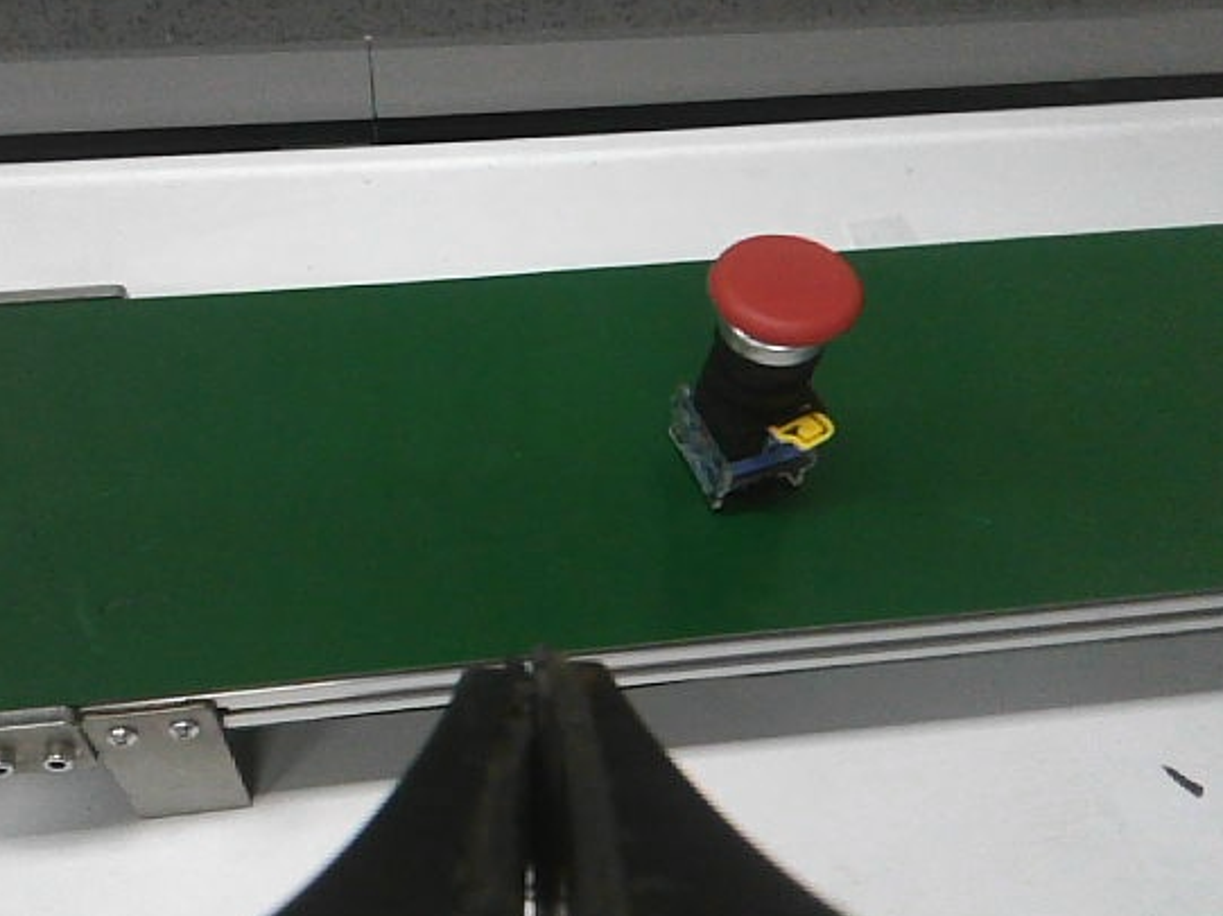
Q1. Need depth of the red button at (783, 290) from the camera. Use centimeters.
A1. 27.6 cm

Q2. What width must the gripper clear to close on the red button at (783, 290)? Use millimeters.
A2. 38 mm

